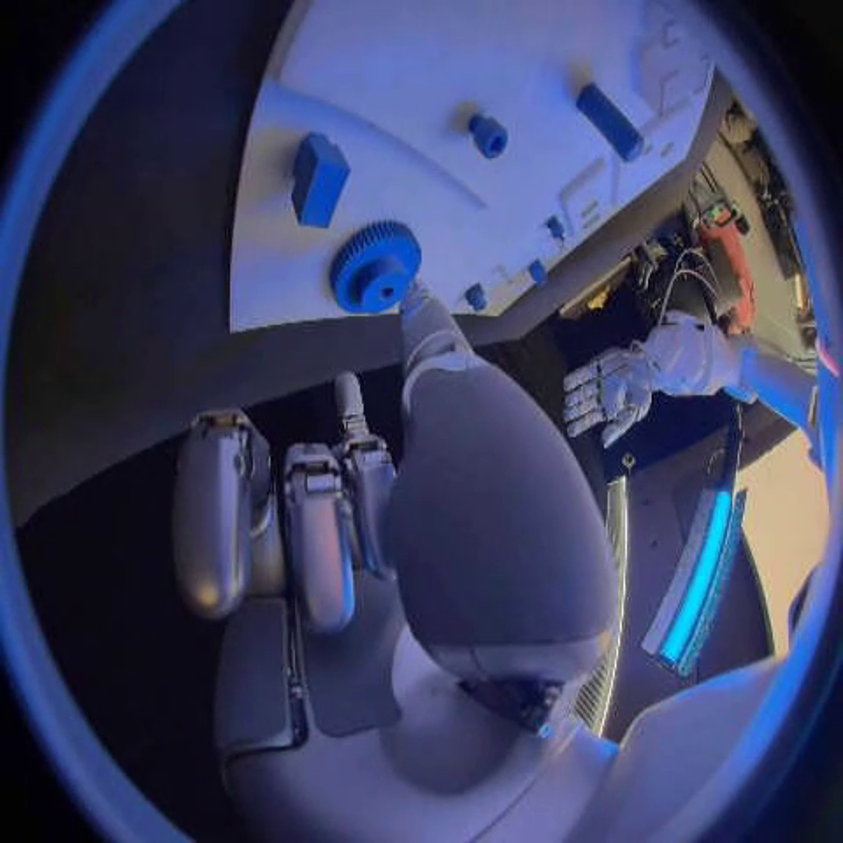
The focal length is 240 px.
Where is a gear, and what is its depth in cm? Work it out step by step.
Location: (374, 267)
Edges: (339, 306), (411, 234)
Span in the image = √((411 − 339)² + (306 − 234)²) = 102 px
True span ≈ 5.7 cm
Distance from the camera = focal length × true span / span in the image = 240 × 5.7 / 102 = 13.4 cm
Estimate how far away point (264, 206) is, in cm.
7.2
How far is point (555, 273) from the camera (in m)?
0.329
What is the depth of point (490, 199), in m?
0.128
